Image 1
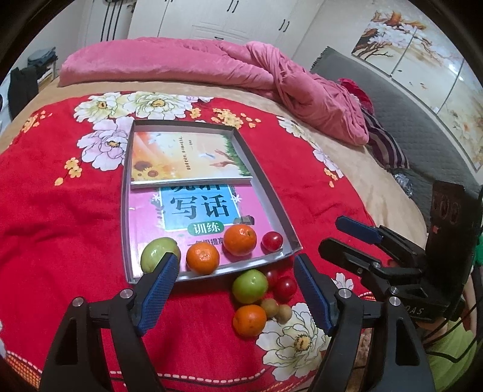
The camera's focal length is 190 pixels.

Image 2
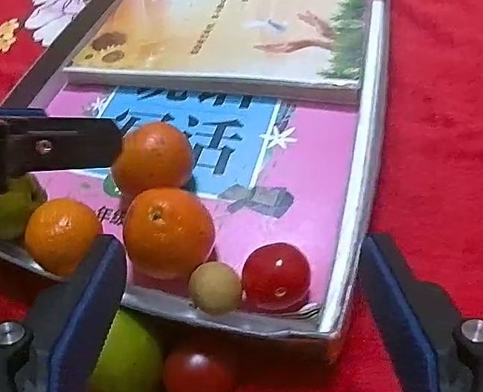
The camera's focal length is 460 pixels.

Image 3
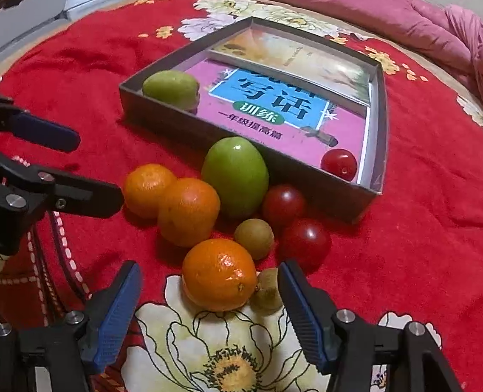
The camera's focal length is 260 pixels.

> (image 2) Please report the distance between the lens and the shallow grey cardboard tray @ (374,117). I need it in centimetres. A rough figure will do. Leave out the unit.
21
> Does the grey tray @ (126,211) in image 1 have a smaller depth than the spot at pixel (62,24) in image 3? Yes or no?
Yes
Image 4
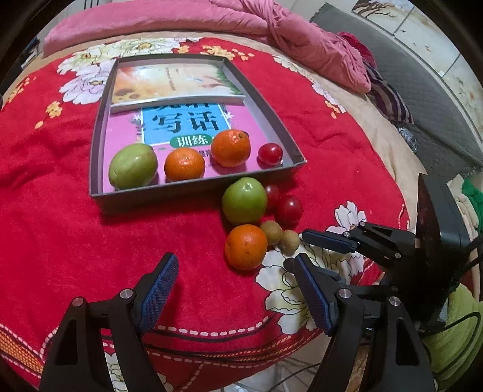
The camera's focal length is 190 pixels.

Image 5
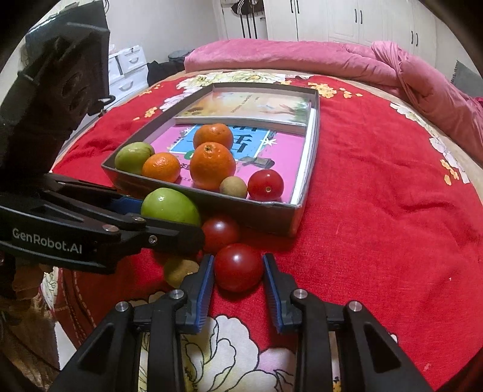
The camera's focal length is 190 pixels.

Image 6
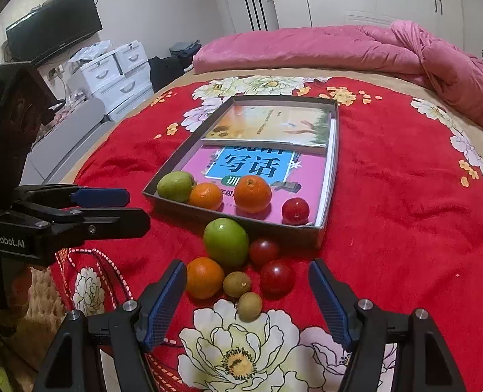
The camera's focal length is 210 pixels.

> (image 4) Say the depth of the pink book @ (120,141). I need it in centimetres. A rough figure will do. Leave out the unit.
17
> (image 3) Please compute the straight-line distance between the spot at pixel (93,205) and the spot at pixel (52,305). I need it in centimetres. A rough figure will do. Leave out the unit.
9
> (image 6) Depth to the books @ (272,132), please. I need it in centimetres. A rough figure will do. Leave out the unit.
33
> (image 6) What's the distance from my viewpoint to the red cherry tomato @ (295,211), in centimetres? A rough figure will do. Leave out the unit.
20
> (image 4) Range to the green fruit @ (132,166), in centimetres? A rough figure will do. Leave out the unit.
13
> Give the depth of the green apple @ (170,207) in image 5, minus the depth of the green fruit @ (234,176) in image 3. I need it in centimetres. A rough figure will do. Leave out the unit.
-3
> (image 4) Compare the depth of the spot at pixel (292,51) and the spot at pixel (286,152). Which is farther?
spot at pixel (292,51)
